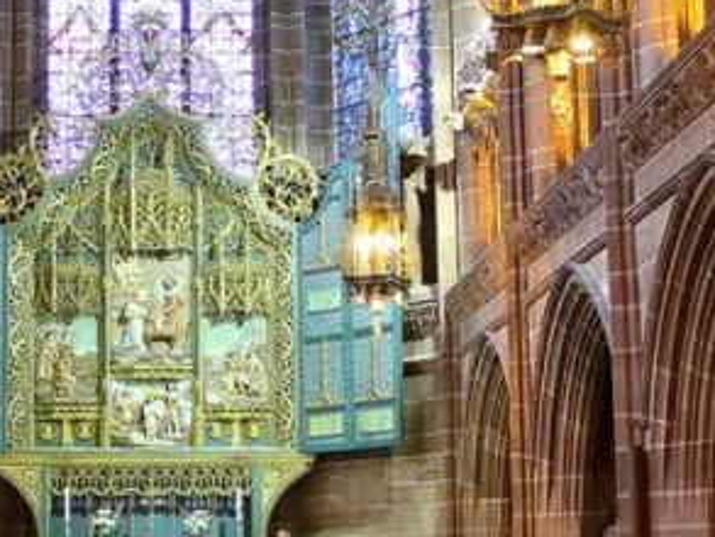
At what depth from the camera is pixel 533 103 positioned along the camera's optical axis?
26.4 metres

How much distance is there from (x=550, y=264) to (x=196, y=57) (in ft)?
40.1

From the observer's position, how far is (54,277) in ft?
104

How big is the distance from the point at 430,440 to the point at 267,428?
271 centimetres

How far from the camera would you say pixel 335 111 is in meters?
36.1

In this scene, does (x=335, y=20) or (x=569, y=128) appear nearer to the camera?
(x=569, y=128)

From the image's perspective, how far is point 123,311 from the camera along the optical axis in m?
31.8

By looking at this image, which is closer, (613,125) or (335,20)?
(613,125)

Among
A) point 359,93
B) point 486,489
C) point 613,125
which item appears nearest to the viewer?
point 613,125

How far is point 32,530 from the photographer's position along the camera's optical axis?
32738mm

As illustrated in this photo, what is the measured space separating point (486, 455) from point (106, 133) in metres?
8.42

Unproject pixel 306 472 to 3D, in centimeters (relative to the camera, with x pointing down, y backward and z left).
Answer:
(340, -3241, 86)

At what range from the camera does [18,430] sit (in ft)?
103

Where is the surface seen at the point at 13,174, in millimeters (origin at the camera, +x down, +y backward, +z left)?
(-1570, -31979, 5726)

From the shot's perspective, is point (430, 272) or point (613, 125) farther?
point (430, 272)

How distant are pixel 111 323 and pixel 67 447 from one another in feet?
7.09

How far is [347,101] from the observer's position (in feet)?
118

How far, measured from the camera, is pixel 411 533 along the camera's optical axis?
104 feet

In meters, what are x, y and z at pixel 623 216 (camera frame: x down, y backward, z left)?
(-0.57, -21.37, -2.86)

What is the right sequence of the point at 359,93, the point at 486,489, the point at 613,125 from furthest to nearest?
1. the point at 359,93
2. the point at 486,489
3. the point at 613,125

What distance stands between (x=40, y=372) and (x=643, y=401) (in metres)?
13.6

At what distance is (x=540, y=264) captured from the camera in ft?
83.5

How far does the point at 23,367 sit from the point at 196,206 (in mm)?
3950
